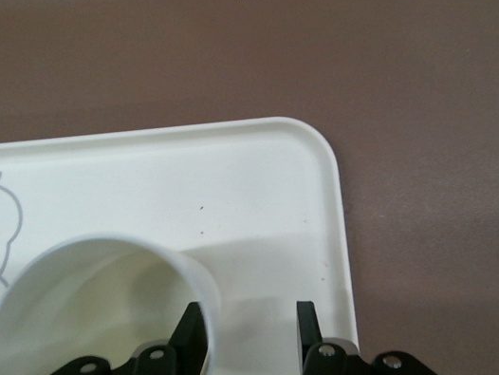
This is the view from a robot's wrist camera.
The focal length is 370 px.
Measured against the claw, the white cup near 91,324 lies left.
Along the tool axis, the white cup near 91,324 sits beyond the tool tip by 0.017 metres.
